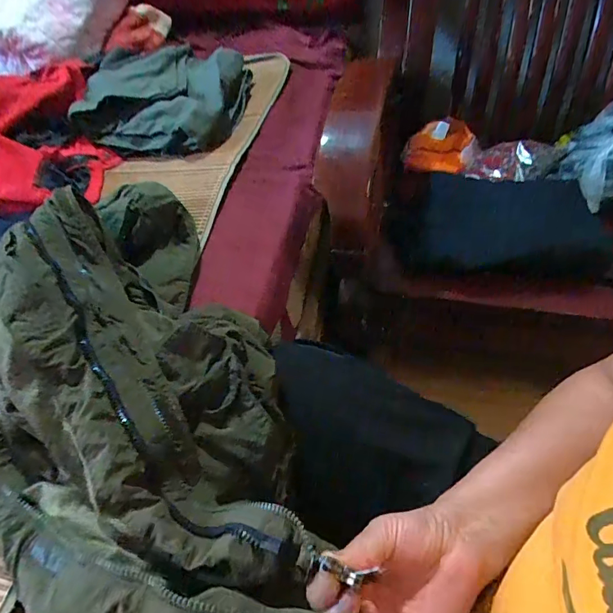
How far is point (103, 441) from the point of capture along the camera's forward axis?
32.9cm

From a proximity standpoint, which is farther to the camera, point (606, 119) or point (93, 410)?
point (606, 119)

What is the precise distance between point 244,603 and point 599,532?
195 mm

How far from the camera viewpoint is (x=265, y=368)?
0.437m

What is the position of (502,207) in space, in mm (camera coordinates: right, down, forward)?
(310, -156, 703)

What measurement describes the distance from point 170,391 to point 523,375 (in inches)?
24.14

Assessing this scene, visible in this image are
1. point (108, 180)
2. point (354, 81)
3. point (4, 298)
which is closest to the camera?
point (4, 298)

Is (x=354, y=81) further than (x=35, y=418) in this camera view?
Yes

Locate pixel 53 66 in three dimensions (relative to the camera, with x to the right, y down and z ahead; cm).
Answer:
(-46.5, -44.0, 81.6)

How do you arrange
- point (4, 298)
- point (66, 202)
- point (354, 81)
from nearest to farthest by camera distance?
1. point (4, 298)
2. point (66, 202)
3. point (354, 81)

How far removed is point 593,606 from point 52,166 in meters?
0.755

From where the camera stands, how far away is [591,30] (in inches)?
29.10

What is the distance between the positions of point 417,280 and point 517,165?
317 millimetres

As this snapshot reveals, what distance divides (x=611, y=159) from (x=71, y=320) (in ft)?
2.548

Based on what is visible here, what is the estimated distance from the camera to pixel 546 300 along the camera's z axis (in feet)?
2.071

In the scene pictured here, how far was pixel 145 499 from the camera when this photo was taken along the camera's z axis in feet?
1.055

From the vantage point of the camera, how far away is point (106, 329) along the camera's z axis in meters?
0.394

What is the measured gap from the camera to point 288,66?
90.0cm

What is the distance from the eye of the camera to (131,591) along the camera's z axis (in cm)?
26.3

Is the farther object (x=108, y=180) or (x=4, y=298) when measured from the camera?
(x=108, y=180)

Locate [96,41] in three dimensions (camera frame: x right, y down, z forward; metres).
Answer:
(-0.411, -0.519, 0.871)

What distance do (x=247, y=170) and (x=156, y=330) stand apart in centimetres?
33.7

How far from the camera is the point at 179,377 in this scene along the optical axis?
38.3 centimetres
